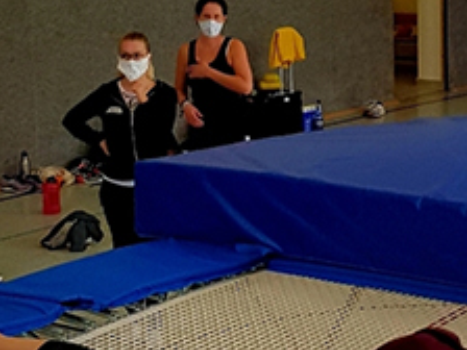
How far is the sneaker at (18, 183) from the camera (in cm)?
1096.1
